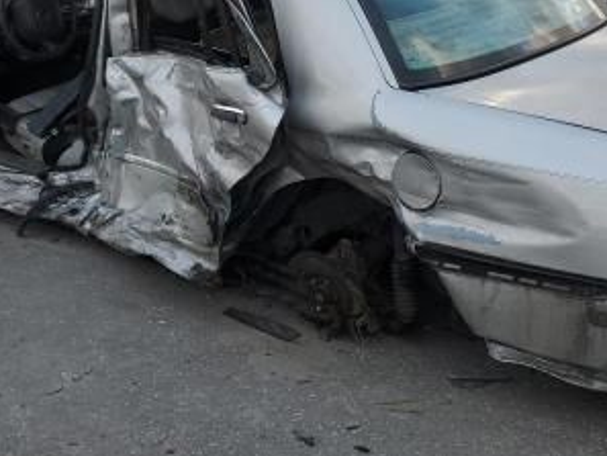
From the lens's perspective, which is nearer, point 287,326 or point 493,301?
point 493,301

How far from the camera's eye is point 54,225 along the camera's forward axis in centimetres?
433

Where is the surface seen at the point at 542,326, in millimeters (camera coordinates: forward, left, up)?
(2684, -639, -259)

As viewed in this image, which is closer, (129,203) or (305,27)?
(305,27)

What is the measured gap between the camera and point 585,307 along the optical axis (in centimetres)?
259

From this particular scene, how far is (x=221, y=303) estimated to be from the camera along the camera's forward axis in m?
3.73

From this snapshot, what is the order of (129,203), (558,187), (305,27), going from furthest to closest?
(129,203), (305,27), (558,187)

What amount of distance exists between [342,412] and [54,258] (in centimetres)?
161

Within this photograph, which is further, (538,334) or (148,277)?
(148,277)

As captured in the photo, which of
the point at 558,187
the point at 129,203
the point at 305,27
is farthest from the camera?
the point at 129,203

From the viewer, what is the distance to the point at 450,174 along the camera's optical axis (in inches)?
108

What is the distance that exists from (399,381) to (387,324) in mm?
269

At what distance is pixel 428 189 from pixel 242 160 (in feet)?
2.37

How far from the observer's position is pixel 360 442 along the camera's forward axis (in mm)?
2906

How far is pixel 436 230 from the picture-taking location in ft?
9.19

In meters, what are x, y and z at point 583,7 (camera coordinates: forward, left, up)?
(3.80, -1.09, 0.86)

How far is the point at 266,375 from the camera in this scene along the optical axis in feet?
10.7

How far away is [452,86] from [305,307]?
101cm

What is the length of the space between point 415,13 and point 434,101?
1.53 feet

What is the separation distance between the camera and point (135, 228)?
3.71 meters

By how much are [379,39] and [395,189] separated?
0.48 meters

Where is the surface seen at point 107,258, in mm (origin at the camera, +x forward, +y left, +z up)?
(4091, 796, -121)

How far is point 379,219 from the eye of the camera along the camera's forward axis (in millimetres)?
3276
